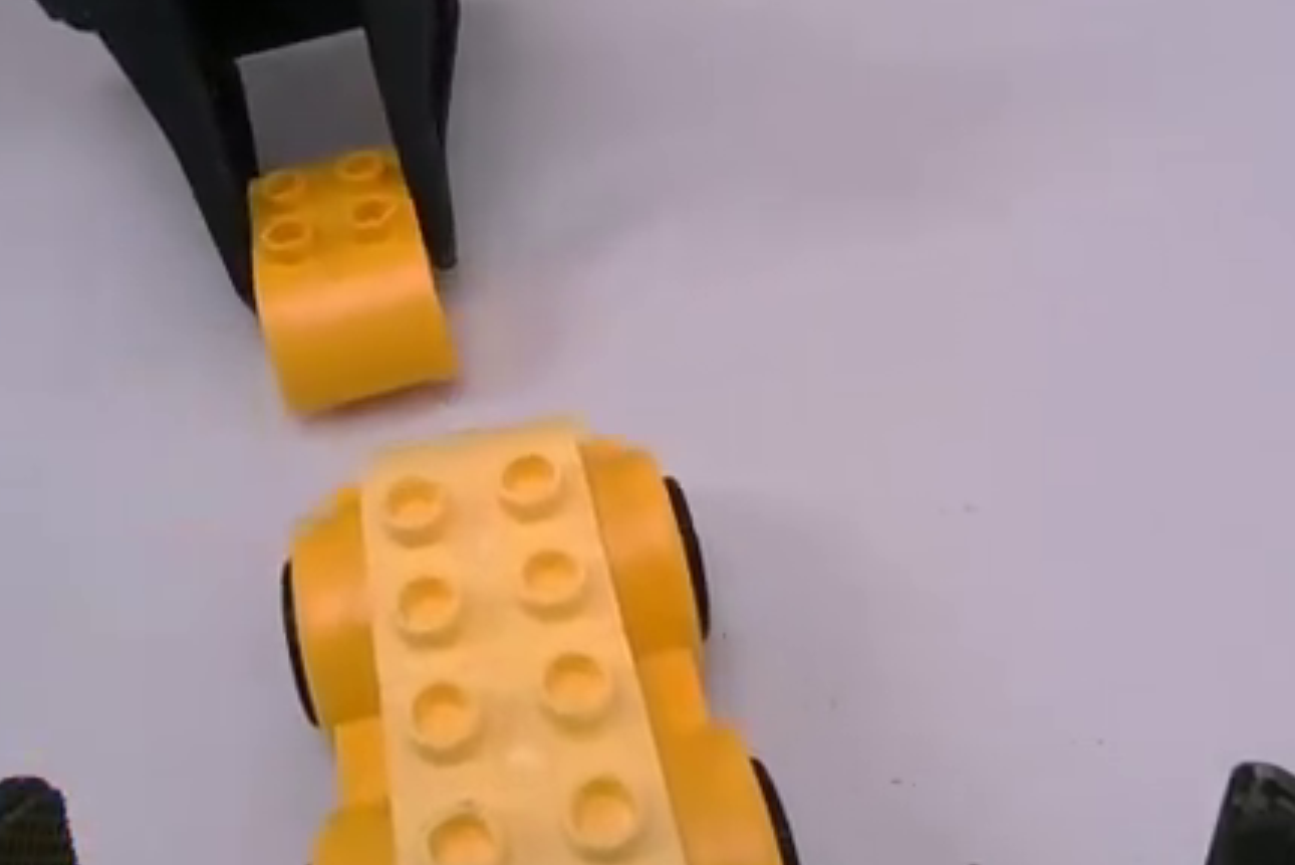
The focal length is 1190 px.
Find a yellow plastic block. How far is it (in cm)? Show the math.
Pixel: (341, 272)
Edges: (258, 303), (426, 258)
Size in the image = sqrt((426 - 258)^2 + (303 - 258)^2) = 174 px
True size: about 3.1 cm
Depth = focal length * true size / size in the image = 1190 * 3.1 / 174 = 21.2 cm
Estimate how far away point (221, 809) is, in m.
0.18
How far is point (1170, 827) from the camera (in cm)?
16.9
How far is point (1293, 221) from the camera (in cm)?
24.8
